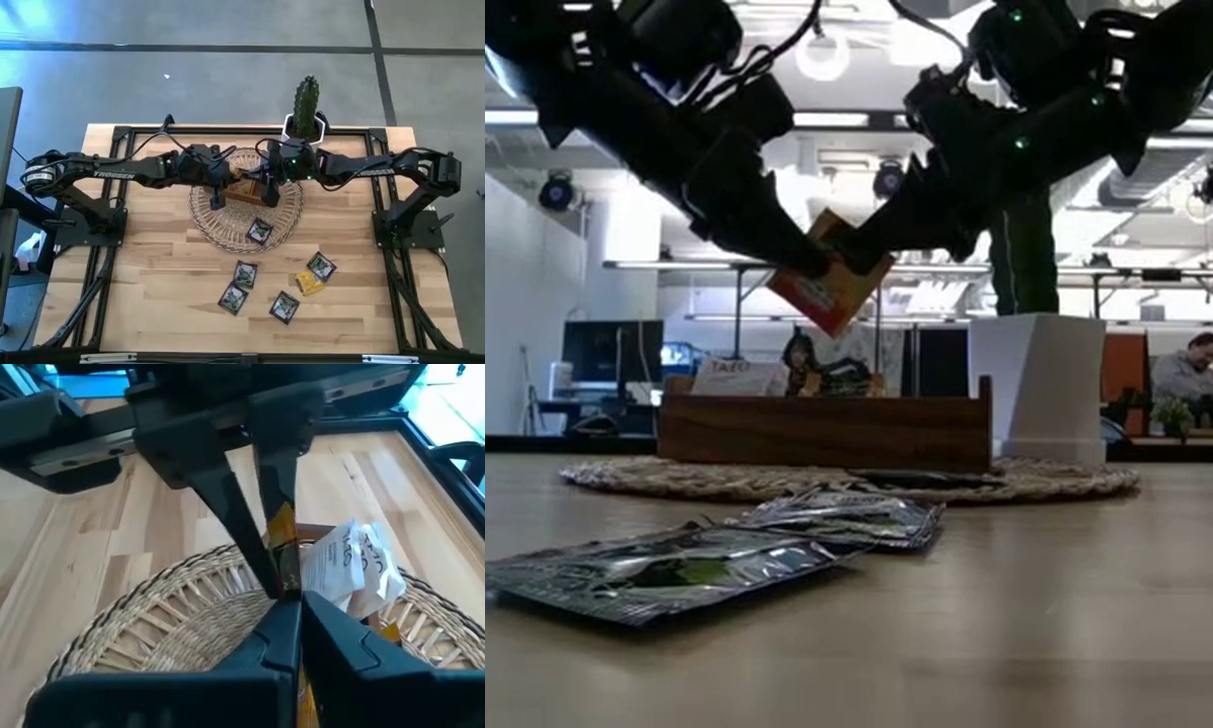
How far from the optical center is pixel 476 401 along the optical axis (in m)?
2.394

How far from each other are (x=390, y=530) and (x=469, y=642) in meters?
0.141

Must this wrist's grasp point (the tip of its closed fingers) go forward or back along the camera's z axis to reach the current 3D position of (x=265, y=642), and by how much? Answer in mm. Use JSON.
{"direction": "back", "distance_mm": 39}

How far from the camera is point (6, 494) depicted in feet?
1.478

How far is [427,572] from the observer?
1.019 ft

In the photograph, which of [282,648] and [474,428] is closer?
[282,648]

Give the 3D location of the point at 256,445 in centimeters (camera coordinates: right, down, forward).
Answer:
(0.6, -4.1, 13.5)

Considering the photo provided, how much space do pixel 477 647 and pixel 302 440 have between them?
24.1cm

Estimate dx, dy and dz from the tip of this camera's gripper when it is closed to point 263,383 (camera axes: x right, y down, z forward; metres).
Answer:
(-0.012, -0.087, 0.031)

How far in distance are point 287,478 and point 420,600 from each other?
0.731 feet

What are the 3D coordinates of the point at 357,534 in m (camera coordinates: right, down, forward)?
(0.079, -0.008, 0.217)

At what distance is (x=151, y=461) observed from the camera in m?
0.137

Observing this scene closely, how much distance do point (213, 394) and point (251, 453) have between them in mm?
353

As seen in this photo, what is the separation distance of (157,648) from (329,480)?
0.292m

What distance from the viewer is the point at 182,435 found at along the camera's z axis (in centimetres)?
12.9

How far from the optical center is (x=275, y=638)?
2.77 inches

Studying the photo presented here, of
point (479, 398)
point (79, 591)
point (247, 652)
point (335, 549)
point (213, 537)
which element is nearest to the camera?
point (247, 652)

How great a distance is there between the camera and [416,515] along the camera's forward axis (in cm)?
37.0

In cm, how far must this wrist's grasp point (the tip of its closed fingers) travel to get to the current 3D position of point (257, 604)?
19.5

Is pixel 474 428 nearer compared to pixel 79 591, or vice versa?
pixel 79 591

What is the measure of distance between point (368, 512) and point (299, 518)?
8.3cm

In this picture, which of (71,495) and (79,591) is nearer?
(79,591)

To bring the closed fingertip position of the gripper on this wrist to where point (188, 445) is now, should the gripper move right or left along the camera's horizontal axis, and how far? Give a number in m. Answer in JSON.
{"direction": "left", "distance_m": 0.042}

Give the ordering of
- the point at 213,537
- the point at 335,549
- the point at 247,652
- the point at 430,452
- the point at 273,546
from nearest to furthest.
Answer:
1. the point at 247,652
2. the point at 273,546
3. the point at 335,549
4. the point at 213,537
5. the point at 430,452

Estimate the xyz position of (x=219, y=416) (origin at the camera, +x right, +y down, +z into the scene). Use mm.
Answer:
(-10, -55, 143)

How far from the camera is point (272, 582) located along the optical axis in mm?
139

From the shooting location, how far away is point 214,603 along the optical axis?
11.95 inches
